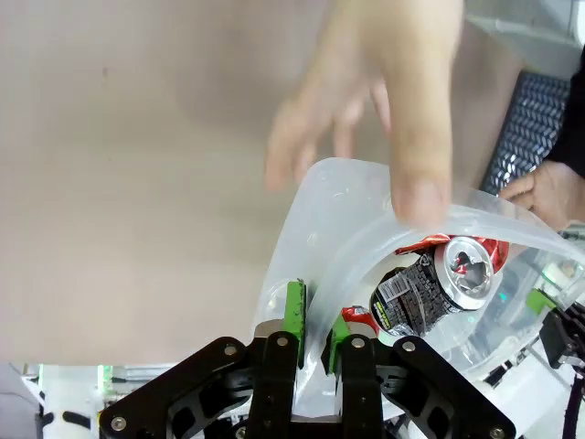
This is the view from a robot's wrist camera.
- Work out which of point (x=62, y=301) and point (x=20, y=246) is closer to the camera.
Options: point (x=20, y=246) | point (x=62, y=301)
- point (x=20, y=246)
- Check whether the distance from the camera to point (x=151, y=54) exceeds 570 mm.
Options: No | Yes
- No
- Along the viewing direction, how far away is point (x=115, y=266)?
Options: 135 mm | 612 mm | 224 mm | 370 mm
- 370 mm
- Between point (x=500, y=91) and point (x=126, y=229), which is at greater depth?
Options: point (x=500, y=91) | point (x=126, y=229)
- point (x=500, y=91)
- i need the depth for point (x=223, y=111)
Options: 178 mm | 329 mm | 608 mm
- 329 mm
